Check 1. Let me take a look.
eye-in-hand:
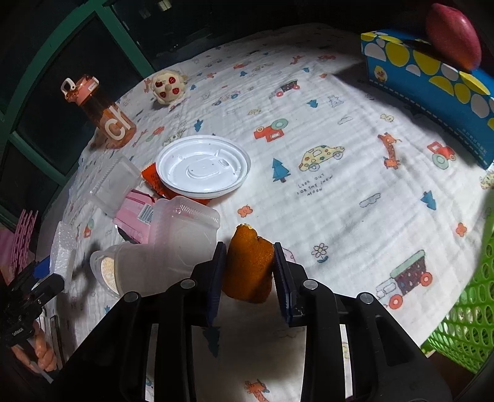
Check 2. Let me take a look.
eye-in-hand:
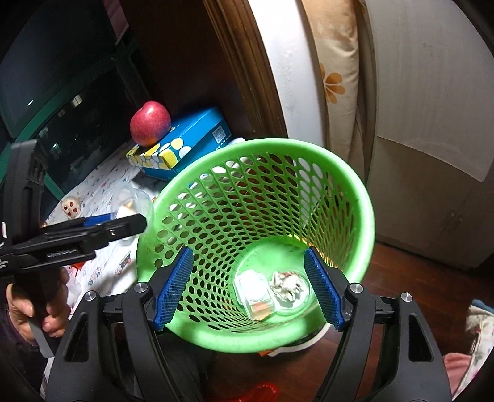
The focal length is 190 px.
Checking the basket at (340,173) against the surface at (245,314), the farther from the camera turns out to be the surface at (245,314).
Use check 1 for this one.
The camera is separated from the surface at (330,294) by 2.7 in.
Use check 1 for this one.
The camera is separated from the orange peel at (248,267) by 4.2 in.
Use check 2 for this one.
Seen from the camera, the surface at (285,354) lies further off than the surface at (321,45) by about 6.8 in.
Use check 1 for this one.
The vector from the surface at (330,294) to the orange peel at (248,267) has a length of 2.0 in.
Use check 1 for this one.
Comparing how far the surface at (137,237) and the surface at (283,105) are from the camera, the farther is the surface at (283,105).
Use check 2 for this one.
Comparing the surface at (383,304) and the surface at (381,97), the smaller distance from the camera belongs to the surface at (383,304).
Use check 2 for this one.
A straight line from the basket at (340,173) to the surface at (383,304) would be 6.2 in long.
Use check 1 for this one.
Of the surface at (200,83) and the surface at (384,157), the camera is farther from the surface at (200,83).
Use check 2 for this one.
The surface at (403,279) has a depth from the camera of 21.6 in.
